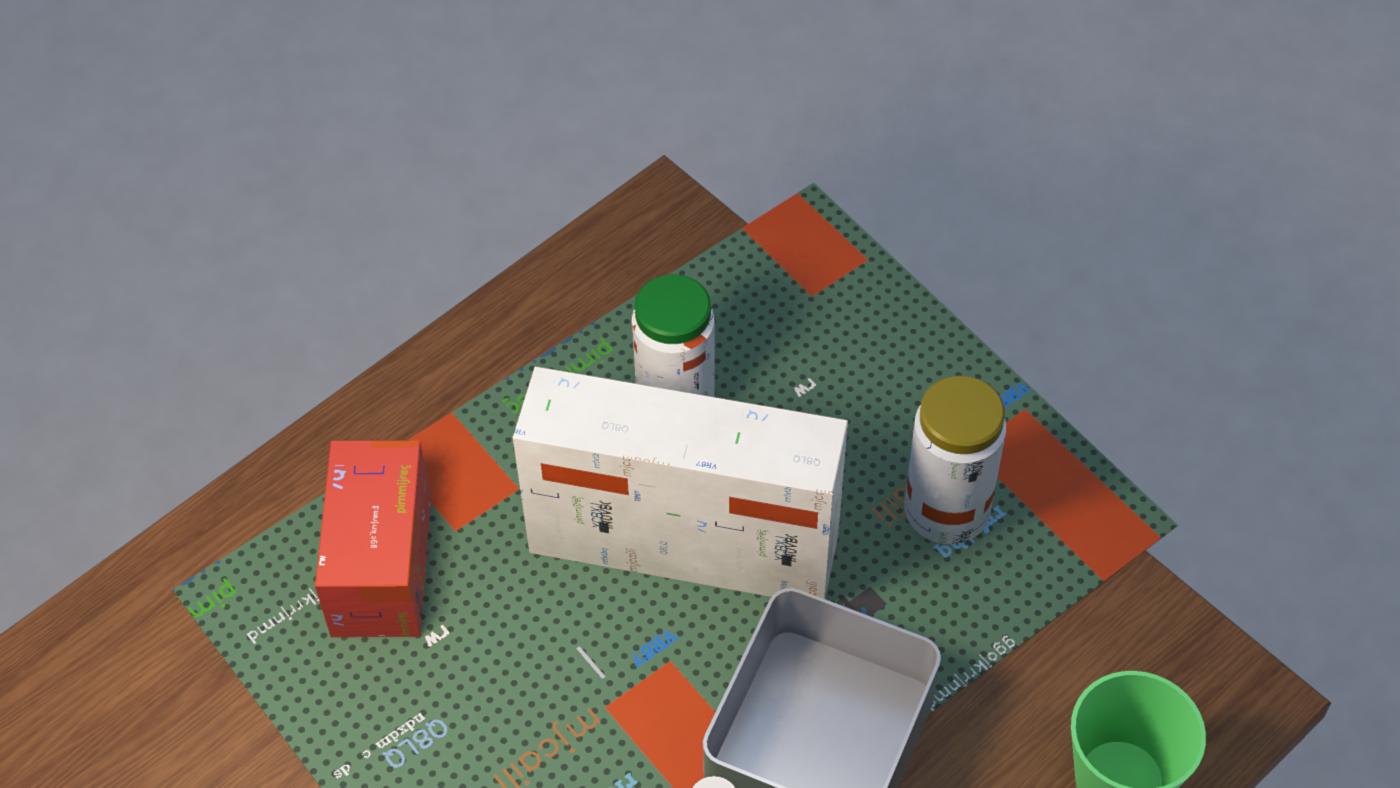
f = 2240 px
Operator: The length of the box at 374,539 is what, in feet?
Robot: 0.5
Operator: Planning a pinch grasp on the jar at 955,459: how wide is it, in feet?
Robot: 0.2
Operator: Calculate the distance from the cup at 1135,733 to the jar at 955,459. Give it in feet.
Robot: 0.8
